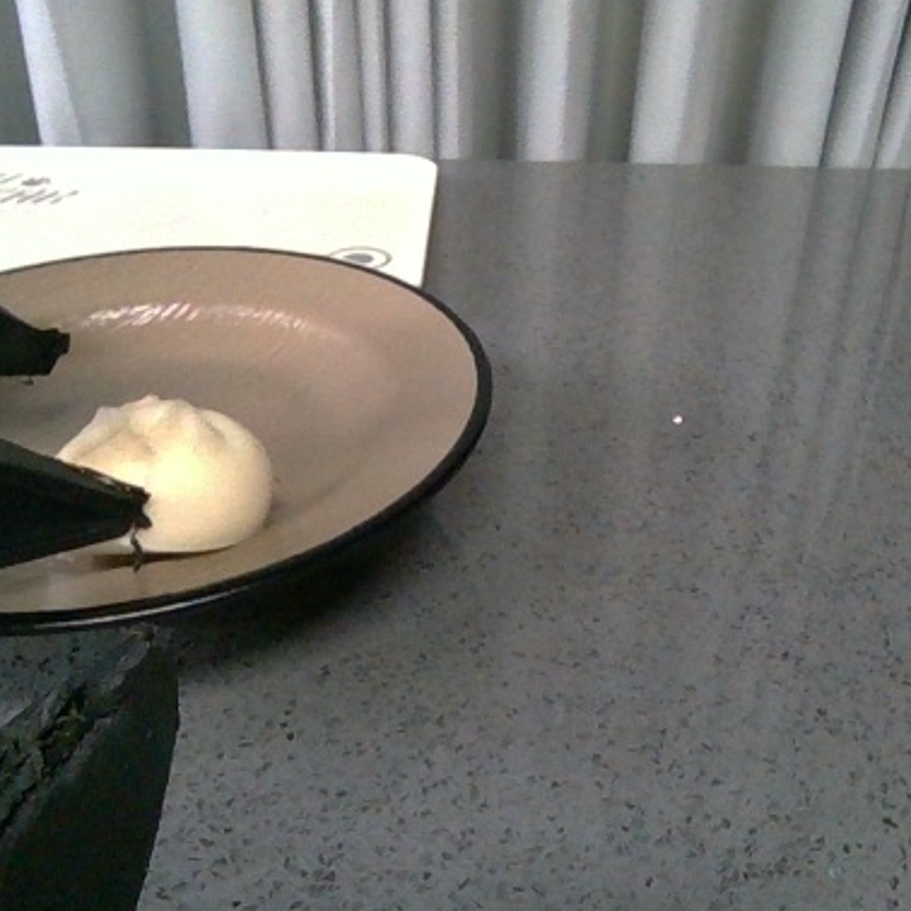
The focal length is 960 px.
Operator: What side-to-side motion aligns the claw with the black-rimmed beige plate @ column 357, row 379?
(1) 5 cm left
(2) 5 cm right
Robot: 1
Operator: In gripper-forward terms, how far away is the small cream-white bun from the tips?
(1) 5 cm
(2) 7 cm
(3) 12 cm
Robot: 3
Operator: sideways offset the small cream-white bun vs gripper
(1) 7 cm right
(2) 7 cm left
Robot: 2
Operator: The black-rimmed beige plate: still ahead of the fingertips after they advance 10 cm in the direction they face?
(1) Yes
(2) No
Robot: 1
